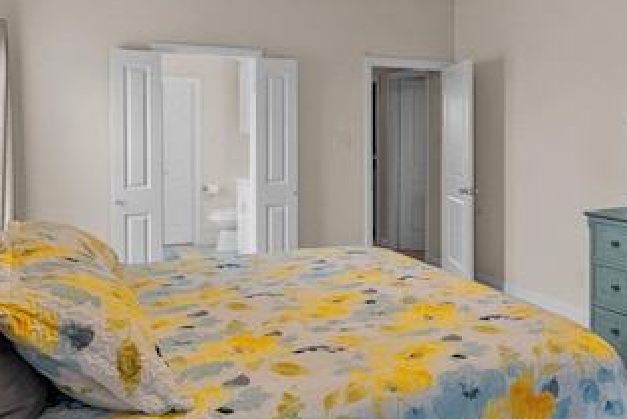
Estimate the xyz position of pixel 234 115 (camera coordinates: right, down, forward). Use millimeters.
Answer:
(-930, -1162, 8474)

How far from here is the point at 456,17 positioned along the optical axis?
6.08 meters

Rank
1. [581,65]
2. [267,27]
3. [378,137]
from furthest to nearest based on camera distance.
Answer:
[378,137]
[267,27]
[581,65]

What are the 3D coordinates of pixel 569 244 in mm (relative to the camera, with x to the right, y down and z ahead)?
(1920, 266, 4825)

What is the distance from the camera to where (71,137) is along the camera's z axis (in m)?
5.11

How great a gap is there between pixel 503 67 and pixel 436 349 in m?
3.97

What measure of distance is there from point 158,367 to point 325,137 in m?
4.20

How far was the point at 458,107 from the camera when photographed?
5691 millimetres

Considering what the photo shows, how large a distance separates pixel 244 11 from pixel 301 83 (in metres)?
0.73

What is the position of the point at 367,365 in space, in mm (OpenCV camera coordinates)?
(162, 445, 1935)

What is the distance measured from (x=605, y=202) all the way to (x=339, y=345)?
3.05 metres

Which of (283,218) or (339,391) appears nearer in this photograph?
(339,391)

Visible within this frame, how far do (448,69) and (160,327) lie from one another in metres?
4.17

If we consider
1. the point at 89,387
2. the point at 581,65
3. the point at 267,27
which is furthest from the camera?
the point at 267,27

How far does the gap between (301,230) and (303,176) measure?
0.46m

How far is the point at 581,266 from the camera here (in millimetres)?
4709

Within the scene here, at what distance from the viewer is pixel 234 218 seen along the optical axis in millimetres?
7698

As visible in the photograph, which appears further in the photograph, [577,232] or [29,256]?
[577,232]

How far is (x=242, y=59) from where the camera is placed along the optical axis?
5484 millimetres

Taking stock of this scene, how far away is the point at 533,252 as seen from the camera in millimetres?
5223

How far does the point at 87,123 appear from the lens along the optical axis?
5.14 m

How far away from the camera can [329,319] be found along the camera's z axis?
244cm

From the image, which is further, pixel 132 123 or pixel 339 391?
pixel 132 123
